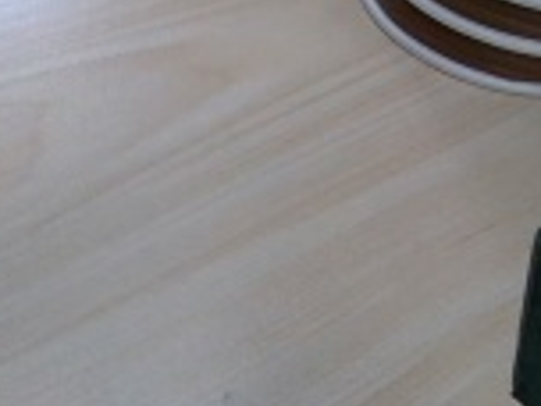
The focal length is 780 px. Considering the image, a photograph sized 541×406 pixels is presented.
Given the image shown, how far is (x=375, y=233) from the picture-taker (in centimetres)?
19.6

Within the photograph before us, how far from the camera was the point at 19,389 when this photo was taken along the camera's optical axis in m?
0.15

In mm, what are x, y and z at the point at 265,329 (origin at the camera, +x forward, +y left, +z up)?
(172, 2, -28)

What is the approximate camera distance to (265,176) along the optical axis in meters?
0.20

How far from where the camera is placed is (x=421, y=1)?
22.9 cm

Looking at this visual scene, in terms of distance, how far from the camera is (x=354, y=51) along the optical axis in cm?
23.9

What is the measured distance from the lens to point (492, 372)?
17.7 cm

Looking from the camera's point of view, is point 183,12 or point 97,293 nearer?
point 97,293

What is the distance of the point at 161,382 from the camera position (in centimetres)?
15.9

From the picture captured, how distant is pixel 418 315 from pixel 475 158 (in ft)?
0.19

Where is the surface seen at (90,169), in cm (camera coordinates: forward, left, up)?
(19.1, 4.5, 0.8)

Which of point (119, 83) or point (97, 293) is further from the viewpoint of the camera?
point (119, 83)

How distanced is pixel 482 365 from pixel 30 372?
0.10m

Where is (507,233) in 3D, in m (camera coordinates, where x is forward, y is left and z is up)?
(0.204, -0.059, -0.008)

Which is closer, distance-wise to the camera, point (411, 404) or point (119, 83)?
point (411, 404)

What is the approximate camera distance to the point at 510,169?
21.9cm

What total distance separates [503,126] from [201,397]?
12.3 cm

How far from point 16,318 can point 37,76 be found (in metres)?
0.08

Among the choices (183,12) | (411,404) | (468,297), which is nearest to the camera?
(411,404)

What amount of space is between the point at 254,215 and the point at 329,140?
0.115 feet

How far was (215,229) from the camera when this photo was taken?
0.612ft

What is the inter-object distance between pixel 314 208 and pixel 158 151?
0.04 metres

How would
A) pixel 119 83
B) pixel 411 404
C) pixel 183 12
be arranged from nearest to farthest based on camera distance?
1. pixel 411 404
2. pixel 119 83
3. pixel 183 12
